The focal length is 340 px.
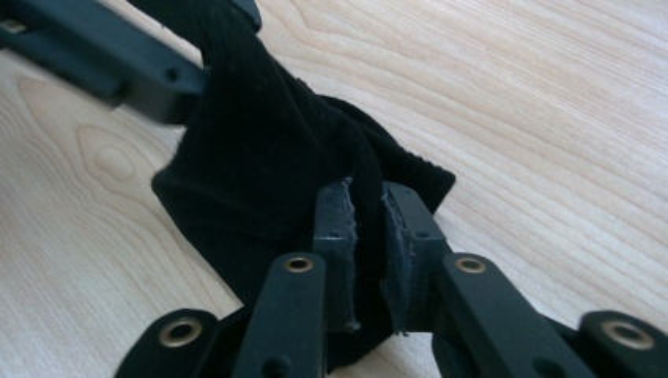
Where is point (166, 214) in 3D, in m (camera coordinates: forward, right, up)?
(0.142, -0.070, -0.011)

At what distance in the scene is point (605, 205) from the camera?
0.13 metres

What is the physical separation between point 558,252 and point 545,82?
8.3 cm

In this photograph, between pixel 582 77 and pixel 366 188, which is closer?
pixel 366 188

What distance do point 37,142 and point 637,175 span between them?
10.53 inches

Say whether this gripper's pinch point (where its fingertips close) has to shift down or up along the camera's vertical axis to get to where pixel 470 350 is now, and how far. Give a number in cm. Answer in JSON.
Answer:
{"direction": "down", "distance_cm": 1.7}

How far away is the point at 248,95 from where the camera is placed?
8.7cm

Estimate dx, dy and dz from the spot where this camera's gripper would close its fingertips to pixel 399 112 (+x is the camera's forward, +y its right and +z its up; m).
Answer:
(0.046, 0.022, 0.042)

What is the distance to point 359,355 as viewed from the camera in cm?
9.7

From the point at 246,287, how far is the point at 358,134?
0.184ft

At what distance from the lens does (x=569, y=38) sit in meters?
0.17

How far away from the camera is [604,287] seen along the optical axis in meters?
0.12

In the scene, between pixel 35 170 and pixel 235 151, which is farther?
pixel 35 170

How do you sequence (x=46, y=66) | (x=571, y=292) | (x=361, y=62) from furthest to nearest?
(x=361, y=62) > (x=571, y=292) > (x=46, y=66)

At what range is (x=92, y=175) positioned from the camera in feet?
0.50

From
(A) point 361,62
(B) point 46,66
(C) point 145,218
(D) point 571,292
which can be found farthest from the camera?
(A) point 361,62

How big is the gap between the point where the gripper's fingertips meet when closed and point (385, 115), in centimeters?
6.2

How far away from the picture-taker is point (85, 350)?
4.76 inches

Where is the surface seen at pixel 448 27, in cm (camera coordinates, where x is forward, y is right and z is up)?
(18.1, 6.1, 8.5)

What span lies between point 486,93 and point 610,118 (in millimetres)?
53

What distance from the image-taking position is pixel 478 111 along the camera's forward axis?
0.16 m

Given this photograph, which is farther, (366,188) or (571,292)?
(571,292)

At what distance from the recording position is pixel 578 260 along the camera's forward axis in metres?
0.12

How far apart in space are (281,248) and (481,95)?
0.391ft

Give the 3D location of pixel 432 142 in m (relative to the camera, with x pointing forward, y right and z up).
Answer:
(0.150, 0.043, 0.020)

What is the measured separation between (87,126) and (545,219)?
0.689 ft

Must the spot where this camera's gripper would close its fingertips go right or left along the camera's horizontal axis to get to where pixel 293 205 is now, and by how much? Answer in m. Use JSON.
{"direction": "left", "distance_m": 0.020}
